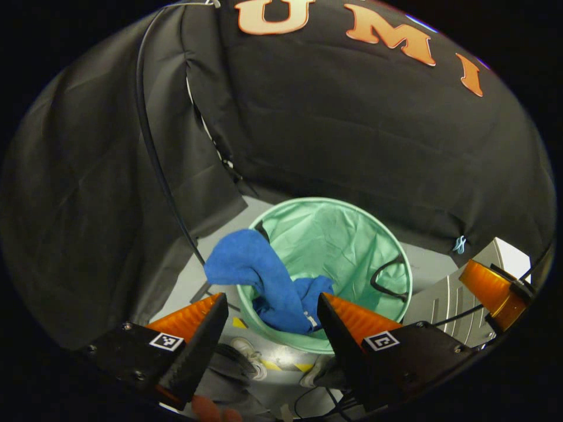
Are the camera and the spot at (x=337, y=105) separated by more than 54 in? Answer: no
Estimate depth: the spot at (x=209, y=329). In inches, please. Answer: It's roughly 3.5 in from the lens.
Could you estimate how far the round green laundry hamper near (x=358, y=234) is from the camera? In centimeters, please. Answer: Maybe 45.0 cm.
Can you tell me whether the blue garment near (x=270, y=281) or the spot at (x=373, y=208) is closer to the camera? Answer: The nearer one is the blue garment near (x=270, y=281).
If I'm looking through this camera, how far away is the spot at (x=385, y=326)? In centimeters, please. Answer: It's 7.9 cm away.
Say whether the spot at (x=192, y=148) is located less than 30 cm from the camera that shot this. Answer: no
